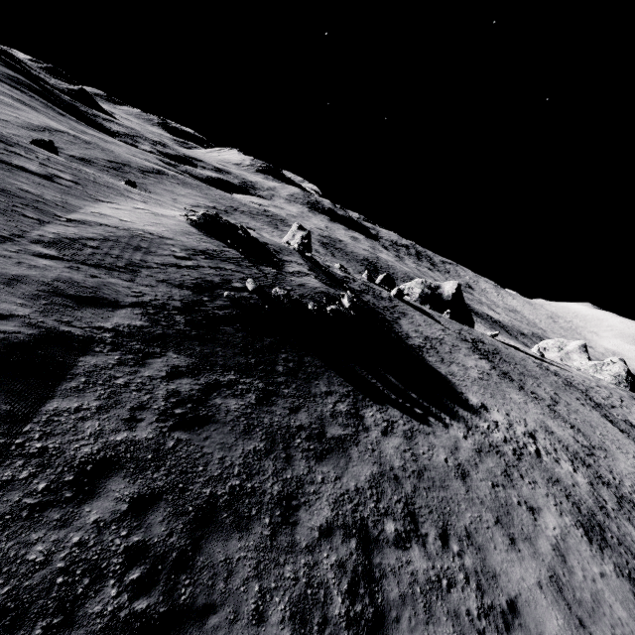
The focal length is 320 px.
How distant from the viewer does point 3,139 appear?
19.7 m

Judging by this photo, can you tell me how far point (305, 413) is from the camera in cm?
1133

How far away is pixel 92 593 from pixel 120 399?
3.98 meters

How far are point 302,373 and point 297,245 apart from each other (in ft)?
123

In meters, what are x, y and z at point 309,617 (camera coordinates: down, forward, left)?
(5.42, 5.73, 0.15)

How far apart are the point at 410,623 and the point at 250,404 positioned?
6.44m

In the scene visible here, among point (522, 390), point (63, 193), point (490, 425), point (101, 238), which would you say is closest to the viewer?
point (101, 238)

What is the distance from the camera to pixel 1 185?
43.9 ft

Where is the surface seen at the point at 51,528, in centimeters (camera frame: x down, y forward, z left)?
(316, 475, 399)

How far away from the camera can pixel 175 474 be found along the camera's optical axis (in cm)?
661

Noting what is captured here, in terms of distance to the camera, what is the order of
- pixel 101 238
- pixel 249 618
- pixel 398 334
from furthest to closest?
1. pixel 398 334
2. pixel 101 238
3. pixel 249 618

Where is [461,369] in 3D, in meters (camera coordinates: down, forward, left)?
(4.24, 25.86, -11.76)

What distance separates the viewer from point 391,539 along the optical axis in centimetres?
831

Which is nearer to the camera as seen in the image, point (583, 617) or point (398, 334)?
point (583, 617)

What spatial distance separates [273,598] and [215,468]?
8.95 ft

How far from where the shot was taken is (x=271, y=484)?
7832 millimetres

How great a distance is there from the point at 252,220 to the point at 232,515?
238 ft

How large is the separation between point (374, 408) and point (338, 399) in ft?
6.45

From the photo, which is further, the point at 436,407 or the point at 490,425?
the point at 490,425

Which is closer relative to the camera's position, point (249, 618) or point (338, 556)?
point (249, 618)

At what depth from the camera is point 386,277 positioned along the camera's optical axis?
2491 inches

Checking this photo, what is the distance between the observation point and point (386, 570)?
7.45 m

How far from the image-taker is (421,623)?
671cm
